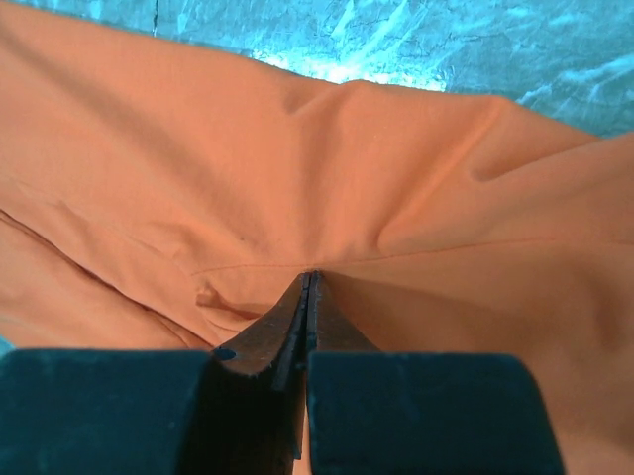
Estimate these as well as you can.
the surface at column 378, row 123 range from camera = 132 mm
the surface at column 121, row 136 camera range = 184 mm
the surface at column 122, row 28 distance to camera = 181 mm
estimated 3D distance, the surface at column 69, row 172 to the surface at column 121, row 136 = 47 mm
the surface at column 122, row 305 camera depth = 216 mm
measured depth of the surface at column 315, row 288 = 126 mm
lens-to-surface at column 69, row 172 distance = 206 mm
